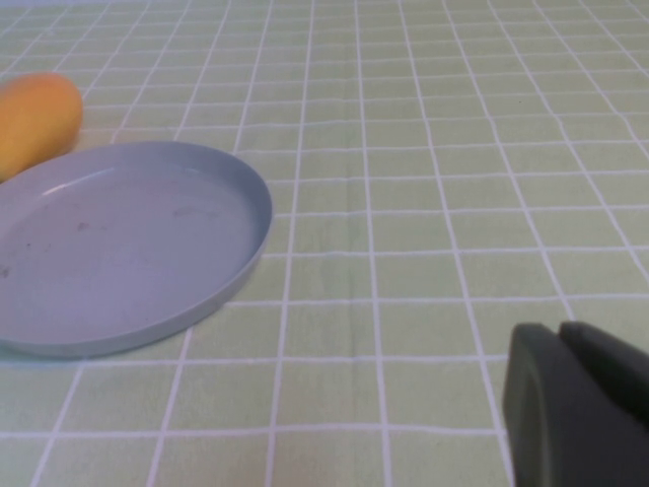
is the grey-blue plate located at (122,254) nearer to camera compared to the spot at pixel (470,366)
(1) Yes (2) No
2

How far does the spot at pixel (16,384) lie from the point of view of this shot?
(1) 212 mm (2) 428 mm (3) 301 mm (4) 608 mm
3

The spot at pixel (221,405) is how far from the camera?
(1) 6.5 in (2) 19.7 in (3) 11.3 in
3

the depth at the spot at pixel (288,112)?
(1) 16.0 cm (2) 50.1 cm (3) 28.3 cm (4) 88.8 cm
2

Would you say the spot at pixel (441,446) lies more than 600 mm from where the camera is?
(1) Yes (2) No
2

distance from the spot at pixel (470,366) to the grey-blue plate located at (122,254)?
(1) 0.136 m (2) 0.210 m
2

